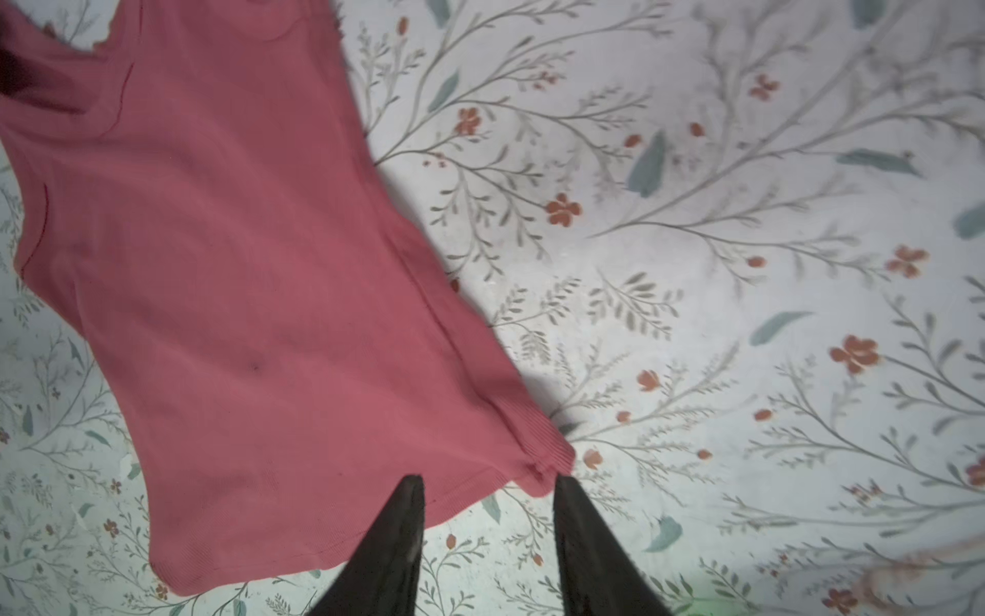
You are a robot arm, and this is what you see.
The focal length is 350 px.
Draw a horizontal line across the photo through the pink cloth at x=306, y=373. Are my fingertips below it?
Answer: yes
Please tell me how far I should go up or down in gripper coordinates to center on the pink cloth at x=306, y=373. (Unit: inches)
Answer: down 2.9 inches
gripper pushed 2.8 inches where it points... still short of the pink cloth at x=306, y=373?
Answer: yes
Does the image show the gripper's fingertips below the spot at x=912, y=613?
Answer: no
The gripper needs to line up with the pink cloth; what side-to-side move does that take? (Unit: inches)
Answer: left 5.3 inches
